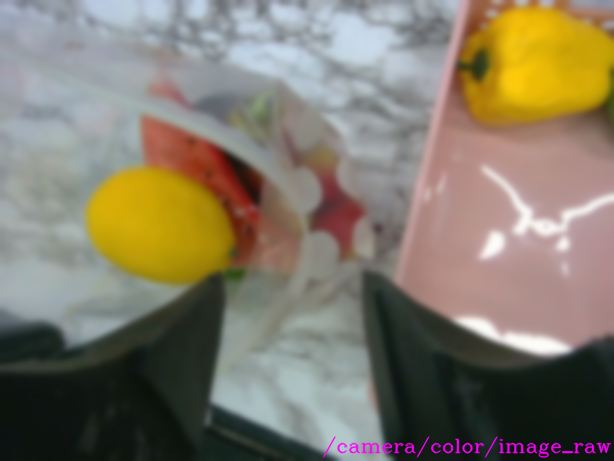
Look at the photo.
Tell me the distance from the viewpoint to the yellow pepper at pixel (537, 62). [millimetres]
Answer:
228 millimetres
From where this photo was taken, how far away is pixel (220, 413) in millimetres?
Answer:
363 millimetres
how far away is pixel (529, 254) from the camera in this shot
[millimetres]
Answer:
293 millimetres
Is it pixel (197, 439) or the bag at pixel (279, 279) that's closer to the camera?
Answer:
pixel (197, 439)
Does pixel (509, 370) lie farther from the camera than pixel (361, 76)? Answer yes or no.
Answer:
no
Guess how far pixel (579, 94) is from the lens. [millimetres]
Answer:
238 millimetres
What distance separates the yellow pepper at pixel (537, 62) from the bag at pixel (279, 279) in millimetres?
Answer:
204 millimetres
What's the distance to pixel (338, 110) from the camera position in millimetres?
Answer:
325 millimetres
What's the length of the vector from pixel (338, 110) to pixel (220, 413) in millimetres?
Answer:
304 millimetres
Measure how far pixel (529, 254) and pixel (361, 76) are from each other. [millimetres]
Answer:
200 millimetres
